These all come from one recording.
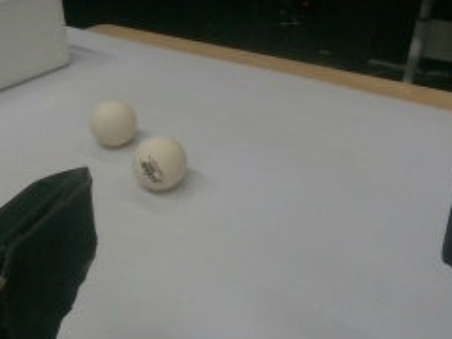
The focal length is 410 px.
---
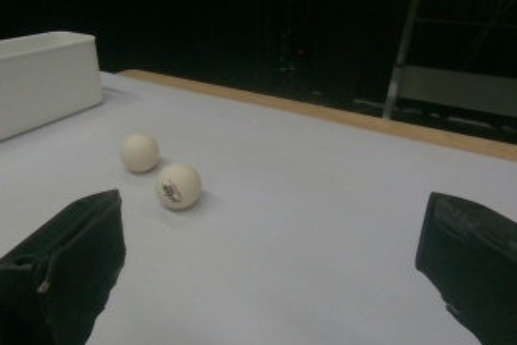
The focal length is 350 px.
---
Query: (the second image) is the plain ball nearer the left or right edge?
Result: left
